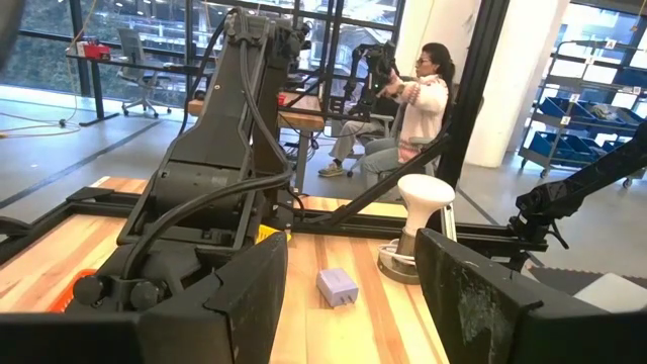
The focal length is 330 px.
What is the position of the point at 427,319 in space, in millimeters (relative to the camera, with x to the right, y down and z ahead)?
(154, 203, 493)

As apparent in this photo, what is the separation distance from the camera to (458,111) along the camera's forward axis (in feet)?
1.975

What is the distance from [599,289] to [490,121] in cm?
354.3

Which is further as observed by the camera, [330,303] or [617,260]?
[617,260]

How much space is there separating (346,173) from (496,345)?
3305 mm

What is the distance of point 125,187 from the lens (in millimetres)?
742

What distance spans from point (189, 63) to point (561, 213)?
4.262 meters

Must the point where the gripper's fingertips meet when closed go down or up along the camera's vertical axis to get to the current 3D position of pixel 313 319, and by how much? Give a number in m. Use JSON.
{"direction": "down", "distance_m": 0.171}

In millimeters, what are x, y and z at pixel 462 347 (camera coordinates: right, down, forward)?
(33, 39, 78)

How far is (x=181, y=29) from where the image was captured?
12.821 feet

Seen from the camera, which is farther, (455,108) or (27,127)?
(27,127)

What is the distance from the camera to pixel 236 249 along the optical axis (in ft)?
0.699

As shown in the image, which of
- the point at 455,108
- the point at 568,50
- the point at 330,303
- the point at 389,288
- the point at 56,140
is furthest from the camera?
the point at 568,50

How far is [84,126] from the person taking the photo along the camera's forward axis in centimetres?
374.6

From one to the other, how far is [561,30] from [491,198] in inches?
100.29

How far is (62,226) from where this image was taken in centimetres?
58.0

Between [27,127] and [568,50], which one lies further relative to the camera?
[568,50]

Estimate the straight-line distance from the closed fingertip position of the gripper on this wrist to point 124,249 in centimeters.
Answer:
14.8

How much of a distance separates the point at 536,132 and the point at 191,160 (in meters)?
4.907

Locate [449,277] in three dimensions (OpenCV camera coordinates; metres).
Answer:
(0.031, 0.024, 0.083)

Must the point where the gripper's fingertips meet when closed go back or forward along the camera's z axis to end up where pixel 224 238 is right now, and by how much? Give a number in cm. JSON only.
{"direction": "forward", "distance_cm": 11.0}

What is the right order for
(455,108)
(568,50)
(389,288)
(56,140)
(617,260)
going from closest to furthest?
(389,288)
(455,108)
(617,260)
(56,140)
(568,50)

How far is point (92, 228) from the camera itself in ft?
1.944

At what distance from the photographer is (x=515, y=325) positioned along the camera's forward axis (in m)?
0.060

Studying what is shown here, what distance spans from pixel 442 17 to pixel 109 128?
413.1 centimetres

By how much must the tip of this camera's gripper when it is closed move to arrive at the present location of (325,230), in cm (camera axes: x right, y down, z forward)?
(-1.2, 7.5, 57.5)

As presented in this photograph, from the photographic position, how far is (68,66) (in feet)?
13.090
